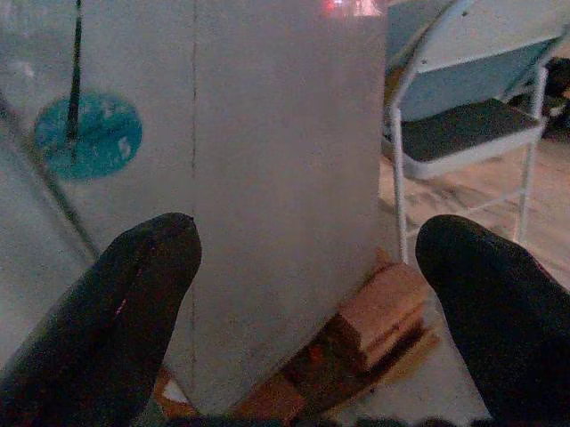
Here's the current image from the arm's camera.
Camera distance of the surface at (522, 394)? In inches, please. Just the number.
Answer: 2.6
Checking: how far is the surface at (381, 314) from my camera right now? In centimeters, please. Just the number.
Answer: 75.3
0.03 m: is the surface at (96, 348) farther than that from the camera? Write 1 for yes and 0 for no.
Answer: 1
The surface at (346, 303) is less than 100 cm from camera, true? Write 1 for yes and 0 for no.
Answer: 1
